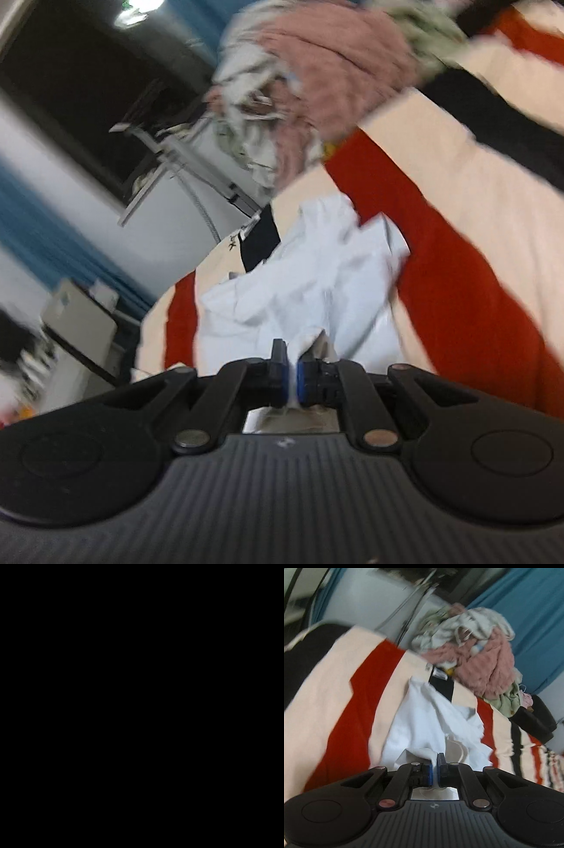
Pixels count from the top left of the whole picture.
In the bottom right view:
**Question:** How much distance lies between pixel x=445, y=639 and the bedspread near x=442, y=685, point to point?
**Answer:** about 71.9 cm

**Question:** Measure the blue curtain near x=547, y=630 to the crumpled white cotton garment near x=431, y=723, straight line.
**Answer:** about 187.7 cm

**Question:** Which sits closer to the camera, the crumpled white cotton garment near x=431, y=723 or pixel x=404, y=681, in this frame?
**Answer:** the crumpled white cotton garment near x=431, y=723

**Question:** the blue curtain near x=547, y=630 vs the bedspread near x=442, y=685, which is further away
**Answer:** the blue curtain

